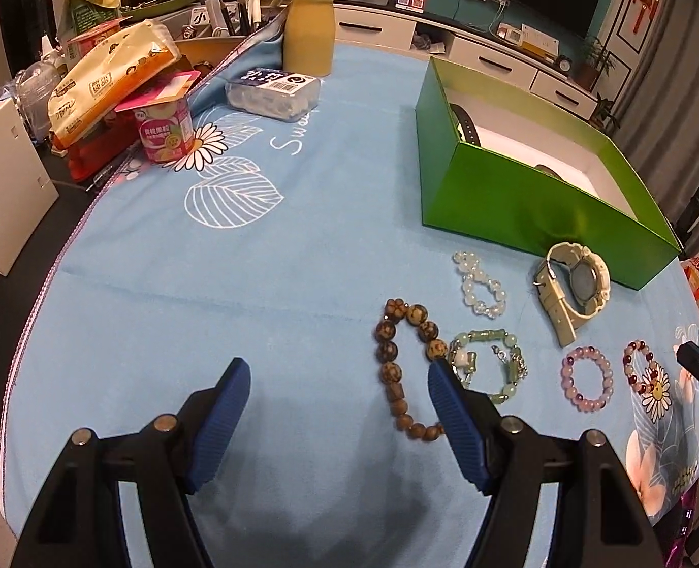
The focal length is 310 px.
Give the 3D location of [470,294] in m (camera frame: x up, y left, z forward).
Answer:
(-0.007, -0.079, 0.194)

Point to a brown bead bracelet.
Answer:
[402, 369]

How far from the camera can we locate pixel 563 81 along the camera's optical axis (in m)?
1.38

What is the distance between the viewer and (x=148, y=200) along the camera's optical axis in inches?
7.79

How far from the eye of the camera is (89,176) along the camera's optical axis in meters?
0.20

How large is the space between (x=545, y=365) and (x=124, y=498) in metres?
0.26

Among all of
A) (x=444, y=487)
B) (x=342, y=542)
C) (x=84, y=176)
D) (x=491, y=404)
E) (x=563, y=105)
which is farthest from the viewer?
(x=563, y=105)

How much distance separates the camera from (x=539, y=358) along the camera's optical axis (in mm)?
177

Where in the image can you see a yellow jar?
[310, 34]

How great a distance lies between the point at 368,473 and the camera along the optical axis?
130 mm

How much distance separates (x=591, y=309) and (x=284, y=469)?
0.760 feet

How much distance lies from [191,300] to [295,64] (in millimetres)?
343

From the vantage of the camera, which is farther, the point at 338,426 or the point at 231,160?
the point at 231,160

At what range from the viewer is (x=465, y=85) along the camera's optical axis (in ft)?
0.94

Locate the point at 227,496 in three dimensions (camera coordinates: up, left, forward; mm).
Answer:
(-100, 56, 113)

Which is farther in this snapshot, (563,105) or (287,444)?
(563,105)

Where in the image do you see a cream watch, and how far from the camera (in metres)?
[571,283], 0.212 metres

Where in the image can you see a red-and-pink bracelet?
[642,375]

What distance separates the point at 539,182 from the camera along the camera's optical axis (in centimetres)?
16.8

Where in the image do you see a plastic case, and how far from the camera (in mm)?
[274, 92], 253 mm

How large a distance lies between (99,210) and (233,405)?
21.1 centimetres

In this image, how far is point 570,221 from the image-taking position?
0.614 ft

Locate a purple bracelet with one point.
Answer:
[587, 377]
